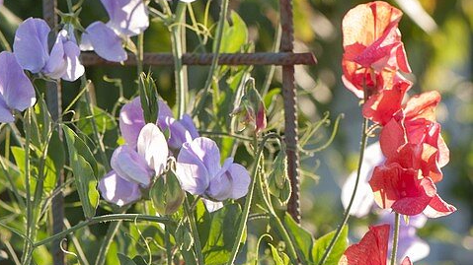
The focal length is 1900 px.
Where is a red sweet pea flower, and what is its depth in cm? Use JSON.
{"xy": [373, 48], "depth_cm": 102.2}
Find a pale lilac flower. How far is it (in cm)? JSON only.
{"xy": [135, 166], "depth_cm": 98.0}
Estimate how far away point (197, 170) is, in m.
0.975
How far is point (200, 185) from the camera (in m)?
0.977
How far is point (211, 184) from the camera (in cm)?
97.8
